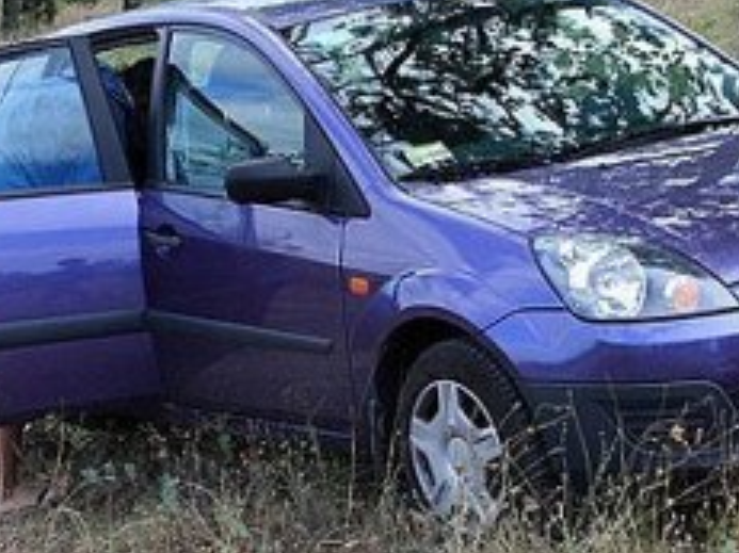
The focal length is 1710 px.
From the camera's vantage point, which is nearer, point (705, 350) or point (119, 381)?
point (705, 350)

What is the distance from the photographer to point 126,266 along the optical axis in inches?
231

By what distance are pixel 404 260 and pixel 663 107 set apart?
1338 mm

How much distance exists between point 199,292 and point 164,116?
716mm

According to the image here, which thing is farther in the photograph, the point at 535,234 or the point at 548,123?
the point at 548,123

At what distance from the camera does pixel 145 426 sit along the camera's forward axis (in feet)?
22.3

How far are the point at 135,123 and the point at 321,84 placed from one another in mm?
943

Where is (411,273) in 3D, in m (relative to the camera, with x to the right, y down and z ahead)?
(0.12, -0.01, 4.97)

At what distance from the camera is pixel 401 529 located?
513 cm

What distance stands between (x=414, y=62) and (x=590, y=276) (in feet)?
4.63

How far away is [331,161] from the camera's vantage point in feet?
17.6

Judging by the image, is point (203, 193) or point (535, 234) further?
point (203, 193)

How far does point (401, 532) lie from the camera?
16.9 ft

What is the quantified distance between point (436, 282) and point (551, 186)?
511mm

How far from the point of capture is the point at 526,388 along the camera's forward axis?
183 inches

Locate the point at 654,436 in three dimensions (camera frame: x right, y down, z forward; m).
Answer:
(0.75, 0.42, 4.56)

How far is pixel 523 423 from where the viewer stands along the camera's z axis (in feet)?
15.3

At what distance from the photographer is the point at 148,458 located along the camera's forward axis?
6527 mm

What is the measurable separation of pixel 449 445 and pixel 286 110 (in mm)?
1331

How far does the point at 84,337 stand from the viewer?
5.86m

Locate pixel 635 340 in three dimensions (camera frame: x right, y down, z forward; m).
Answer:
(0.70, 0.17, 4.54)
